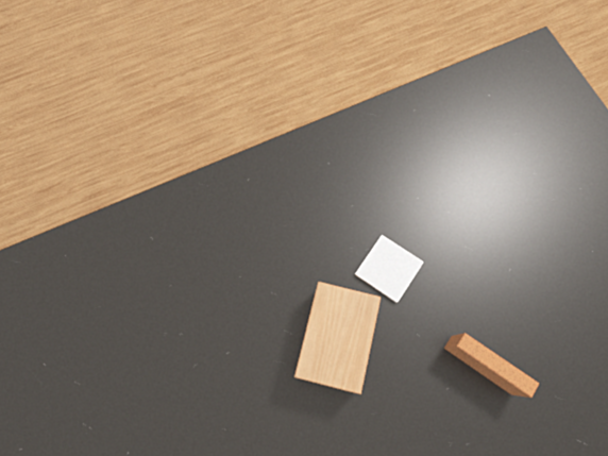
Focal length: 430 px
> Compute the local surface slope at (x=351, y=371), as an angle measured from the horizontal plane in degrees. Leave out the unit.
0
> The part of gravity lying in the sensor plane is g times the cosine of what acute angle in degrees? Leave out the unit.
72
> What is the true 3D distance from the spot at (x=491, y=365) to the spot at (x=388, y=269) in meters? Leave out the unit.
0.119
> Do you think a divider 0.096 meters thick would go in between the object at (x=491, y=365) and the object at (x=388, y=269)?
no
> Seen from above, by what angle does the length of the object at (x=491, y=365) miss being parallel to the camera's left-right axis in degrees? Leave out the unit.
36
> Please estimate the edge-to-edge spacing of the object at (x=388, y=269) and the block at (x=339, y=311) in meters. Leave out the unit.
0.013
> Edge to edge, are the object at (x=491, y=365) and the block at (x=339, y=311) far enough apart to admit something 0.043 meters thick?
yes
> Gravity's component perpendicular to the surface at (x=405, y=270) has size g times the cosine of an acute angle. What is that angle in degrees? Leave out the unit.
0
